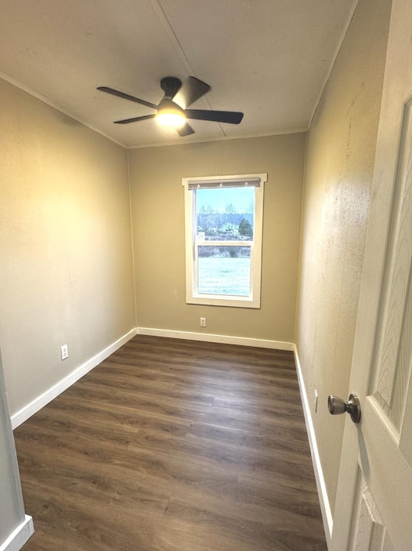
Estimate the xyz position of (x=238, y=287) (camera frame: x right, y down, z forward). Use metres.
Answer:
(0.41, 0.16, 3.45)

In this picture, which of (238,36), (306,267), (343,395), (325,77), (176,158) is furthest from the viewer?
(176,158)

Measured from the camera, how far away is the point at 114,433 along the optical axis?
1.89 m

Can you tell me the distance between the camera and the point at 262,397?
236 centimetres

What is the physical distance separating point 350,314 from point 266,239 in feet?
6.85

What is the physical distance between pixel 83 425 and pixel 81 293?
1220 millimetres

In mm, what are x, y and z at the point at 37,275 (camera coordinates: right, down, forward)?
(-1399, 5, 2132)

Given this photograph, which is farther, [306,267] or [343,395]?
[306,267]

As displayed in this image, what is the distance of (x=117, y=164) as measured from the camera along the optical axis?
313cm

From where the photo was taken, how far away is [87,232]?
267 cm

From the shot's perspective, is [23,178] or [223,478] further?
[23,178]

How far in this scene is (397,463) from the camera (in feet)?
1.69

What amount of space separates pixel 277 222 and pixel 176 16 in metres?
2.13

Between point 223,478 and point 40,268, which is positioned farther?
point 40,268

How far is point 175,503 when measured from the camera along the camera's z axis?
4.61 ft

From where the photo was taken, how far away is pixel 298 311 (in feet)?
10.1

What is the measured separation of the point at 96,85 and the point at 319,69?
1.58 meters

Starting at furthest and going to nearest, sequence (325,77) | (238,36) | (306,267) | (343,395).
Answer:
(306,267) → (325,77) → (238,36) → (343,395)

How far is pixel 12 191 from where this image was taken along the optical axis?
188 cm

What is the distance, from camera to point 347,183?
4.25ft

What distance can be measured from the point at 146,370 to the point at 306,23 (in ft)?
9.63

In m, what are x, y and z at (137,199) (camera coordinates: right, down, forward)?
(-0.90, -0.98, 3.40)

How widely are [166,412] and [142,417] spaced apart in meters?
0.19
